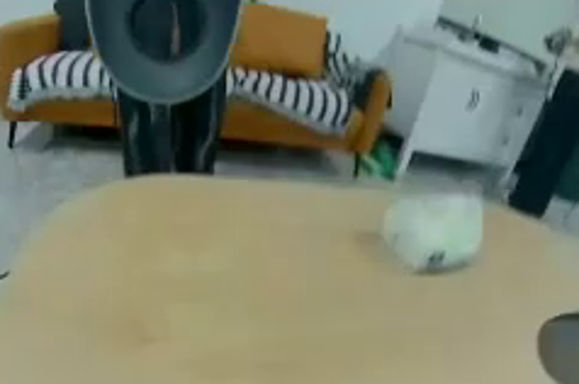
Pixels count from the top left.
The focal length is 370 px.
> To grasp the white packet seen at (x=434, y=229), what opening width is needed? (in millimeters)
116 mm
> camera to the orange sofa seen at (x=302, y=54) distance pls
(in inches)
73.7 in
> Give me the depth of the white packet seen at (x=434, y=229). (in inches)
19.6 in
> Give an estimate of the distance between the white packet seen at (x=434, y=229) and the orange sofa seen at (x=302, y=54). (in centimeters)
162.6 cm
